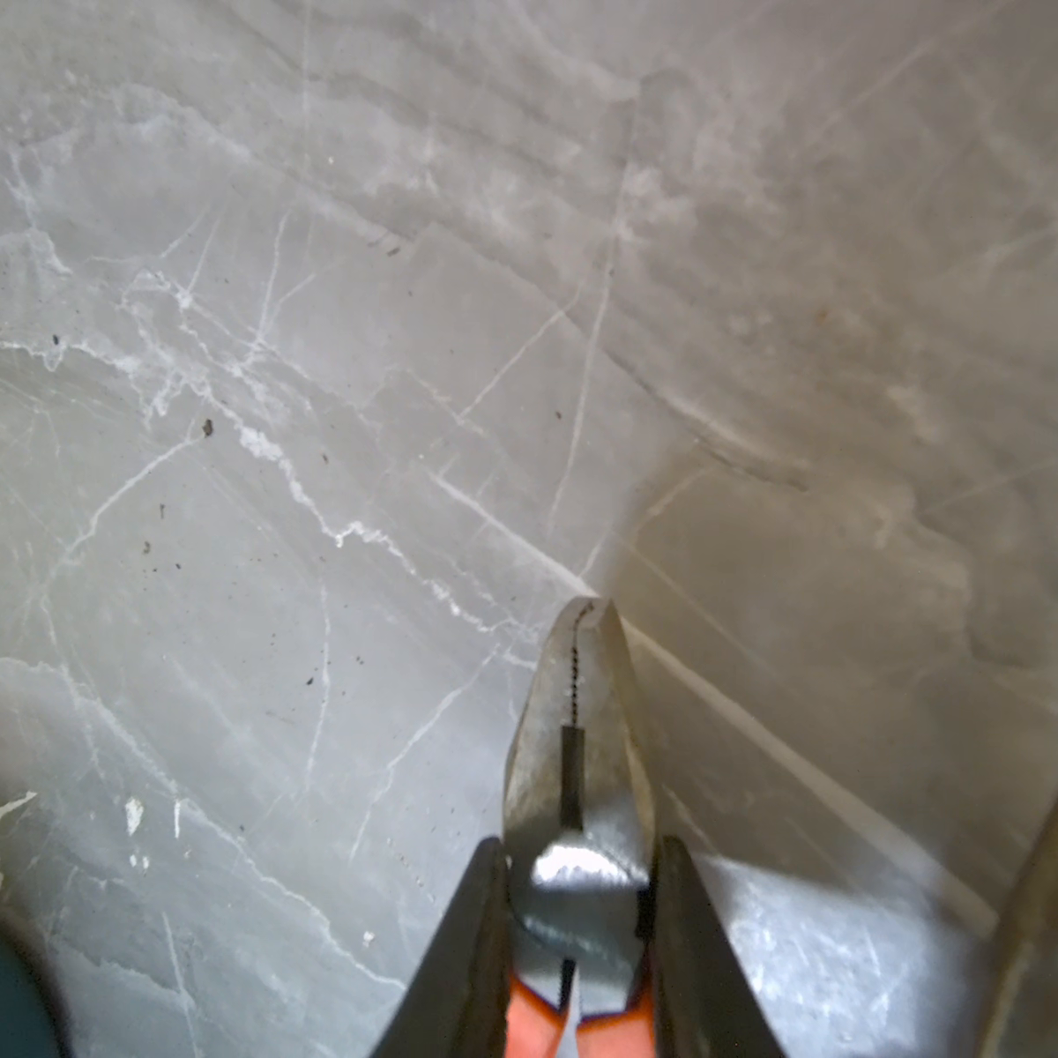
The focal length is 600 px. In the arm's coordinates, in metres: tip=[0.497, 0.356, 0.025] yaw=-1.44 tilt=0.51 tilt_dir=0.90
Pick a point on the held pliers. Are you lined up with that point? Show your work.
Held pliers: at (573, 778)
Going straight down, the gripper lands at: (572, 872)
Error right in the image ≈ 0.005 m
Error up in the image ≈ 0.022 m
Image right, in the arm's axes = (cos(yaw), sin(yaw)) = (cos(-1.44), sin(-1.44)) = (0.130, -0.991)
Image up, in the arm's axes = (-sin(yaw), cos(yaw)) = (0.991, 0.130)
Move = error right × image right + error up × image up = 0.005 × (0.130, -0.991) + 0.022 × (0.991, 0.130) = (0.022, -0.002) m
Target = tip + move = (0.497, 0.356) + (0.022, -0.002) = (0.519, 0.354) m
Length of the move = √(0.022² + (-0.002)²) = 0.022 m
Lined up (within 0.02 m)? 0.022 ≥ 0.02, so no
